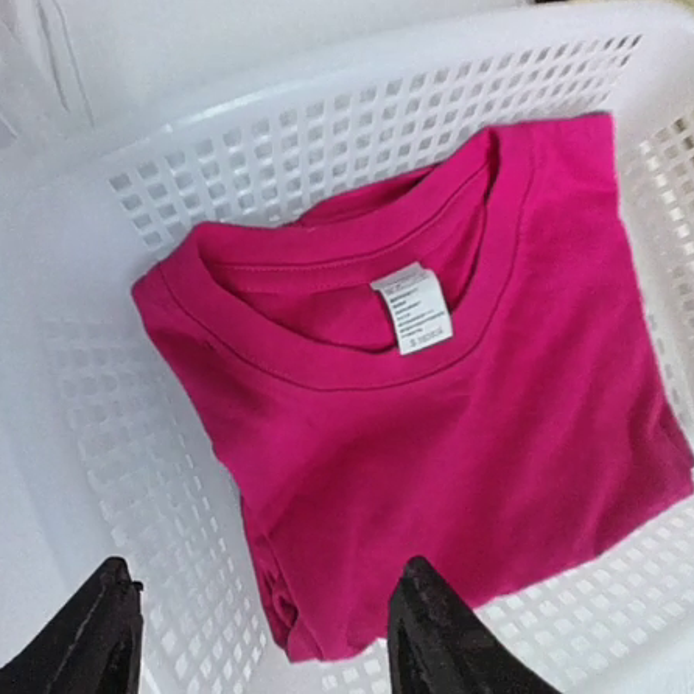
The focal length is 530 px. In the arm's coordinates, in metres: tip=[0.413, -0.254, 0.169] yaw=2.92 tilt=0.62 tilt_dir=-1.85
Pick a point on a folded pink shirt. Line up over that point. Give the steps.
Folded pink shirt: pixel (441, 399)
Spot straight below the gripper: (257, 490)
Error right in the image ≈ 0.080 m
Error up in the image ≈ 0.036 m
Image right, in the arm's axes = (cos(yaw), sin(yaw)) = (cos(2.92), sin(2.92)) = (-0.976, 0.220)
Image up, in the arm's axes = (-sin(yaw), cos(yaw)) = (-0.220, -0.976)
Move = error right * image right + error up * image up = 0.080 * (-0.976, 0.220) + 0.036 * (-0.220, -0.976) = (-0.086, -0.018) m
Goal = tip + move = (0.413, -0.254) + (-0.086, -0.018) = (0.327, -0.272) m
Length of the move = sqrt((-0.086)^2 + (-0.018)^2) = 0.088 m
Lined up already (within 0.02 m)? 0.088 >= 0.02, so no
